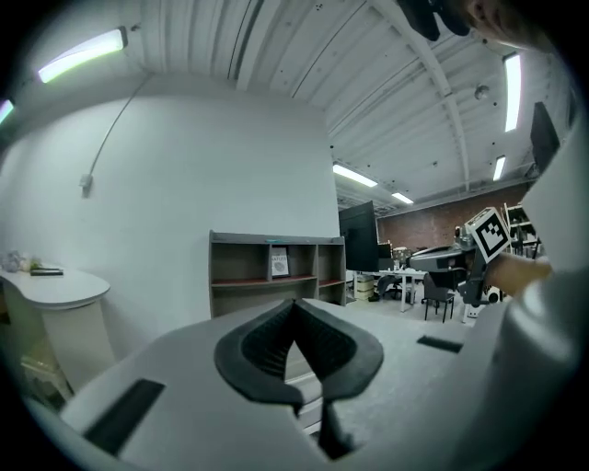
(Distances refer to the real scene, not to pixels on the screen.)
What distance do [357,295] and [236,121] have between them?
3792 millimetres

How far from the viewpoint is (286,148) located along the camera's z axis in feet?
3.430

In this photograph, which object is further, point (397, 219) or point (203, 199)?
point (397, 219)

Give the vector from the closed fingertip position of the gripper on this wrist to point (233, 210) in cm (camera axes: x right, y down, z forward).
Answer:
(-37.3, -20.2, 70.2)

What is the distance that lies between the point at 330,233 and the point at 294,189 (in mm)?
468

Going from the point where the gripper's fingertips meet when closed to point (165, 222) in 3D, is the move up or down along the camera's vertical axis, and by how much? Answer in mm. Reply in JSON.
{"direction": "up", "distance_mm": 122}

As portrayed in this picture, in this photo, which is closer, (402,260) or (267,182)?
(267,182)

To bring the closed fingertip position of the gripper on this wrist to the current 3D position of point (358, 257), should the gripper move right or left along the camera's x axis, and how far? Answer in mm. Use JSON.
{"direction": "right", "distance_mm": 689}

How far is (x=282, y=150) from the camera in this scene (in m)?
1.021

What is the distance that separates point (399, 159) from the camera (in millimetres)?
2153

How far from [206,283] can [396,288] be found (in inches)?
149.79

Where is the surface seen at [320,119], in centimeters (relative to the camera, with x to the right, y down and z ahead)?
(33.4, -135.8, 134.0)

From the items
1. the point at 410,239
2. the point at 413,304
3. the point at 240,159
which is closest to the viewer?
the point at 240,159

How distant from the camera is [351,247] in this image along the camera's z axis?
4.806 ft

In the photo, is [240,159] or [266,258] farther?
[240,159]

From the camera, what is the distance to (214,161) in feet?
2.579

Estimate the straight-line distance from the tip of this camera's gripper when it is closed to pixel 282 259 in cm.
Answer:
78.2

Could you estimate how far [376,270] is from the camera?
3.858ft

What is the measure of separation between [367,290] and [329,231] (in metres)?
2.717

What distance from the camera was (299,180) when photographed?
3.463 ft

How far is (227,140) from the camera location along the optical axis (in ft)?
2.740

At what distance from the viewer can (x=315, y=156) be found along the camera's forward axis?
117.7 centimetres

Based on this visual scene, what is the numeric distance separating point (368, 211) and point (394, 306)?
233.3cm

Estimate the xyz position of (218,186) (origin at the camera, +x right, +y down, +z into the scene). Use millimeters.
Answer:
(-462, -301, 785)

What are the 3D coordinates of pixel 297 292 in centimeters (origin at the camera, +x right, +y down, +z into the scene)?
(3.7, 40.9, 91.7)

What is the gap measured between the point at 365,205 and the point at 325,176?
1.739 ft

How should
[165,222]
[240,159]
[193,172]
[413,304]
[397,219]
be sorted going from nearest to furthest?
[165,222]
[193,172]
[240,159]
[413,304]
[397,219]
